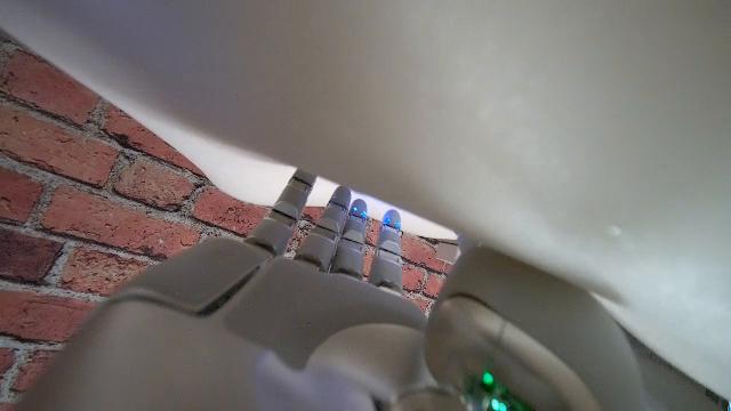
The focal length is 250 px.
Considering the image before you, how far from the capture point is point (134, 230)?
390 mm

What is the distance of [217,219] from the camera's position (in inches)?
17.50

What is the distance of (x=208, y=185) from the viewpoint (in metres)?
0.44

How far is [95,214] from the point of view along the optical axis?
1.205 ft

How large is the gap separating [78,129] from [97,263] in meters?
0.18

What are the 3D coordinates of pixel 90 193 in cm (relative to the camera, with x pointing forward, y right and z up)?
(36.4, -40.1, 2.9)

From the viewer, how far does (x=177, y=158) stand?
0.41 meters

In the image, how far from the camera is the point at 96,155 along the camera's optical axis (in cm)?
36.4

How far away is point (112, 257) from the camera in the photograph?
380 millimetres

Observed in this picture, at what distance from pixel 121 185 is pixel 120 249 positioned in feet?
0.29

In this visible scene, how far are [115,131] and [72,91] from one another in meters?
0.06

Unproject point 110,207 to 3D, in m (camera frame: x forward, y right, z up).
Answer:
(0.375, -0.384, 0.011)

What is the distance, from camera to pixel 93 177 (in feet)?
1.19

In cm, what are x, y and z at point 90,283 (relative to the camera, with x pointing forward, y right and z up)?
(37.0, -40.8, -9.2)

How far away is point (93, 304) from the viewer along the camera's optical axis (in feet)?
1.22
